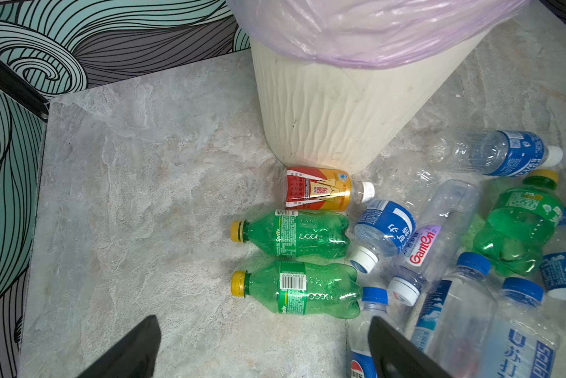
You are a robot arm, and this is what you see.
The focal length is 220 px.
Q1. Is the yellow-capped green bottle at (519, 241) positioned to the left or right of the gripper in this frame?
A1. Pretty sure it's right.

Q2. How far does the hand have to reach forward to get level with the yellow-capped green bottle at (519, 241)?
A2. The yellow-capped green bottle at (519, 241) is 6.0 in ahead.

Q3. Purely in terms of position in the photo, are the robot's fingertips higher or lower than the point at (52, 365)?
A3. In the photo, the robot's fingertips appear higher than the point at (52, 365).

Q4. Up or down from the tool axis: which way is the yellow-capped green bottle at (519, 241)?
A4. In the tool frame, pointing straight at the yellow-capped green bottle at (519, 241) requires the gripper to move down.

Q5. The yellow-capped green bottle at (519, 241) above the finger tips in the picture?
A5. Yes.

